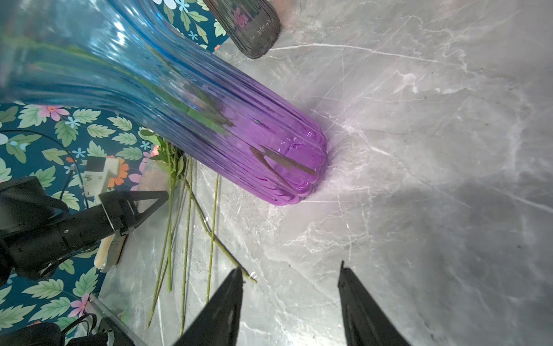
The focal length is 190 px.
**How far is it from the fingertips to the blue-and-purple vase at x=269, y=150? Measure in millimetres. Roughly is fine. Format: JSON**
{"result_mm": 98}

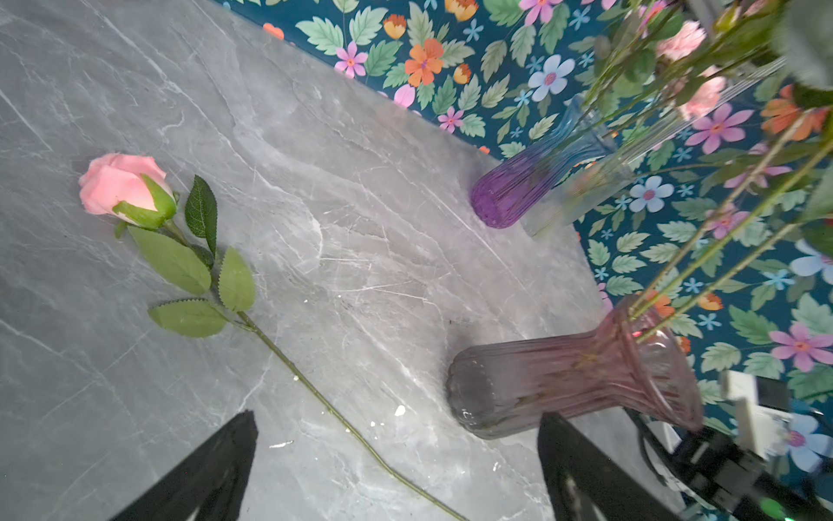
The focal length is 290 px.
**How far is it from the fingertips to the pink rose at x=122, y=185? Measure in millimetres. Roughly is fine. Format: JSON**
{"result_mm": 279}

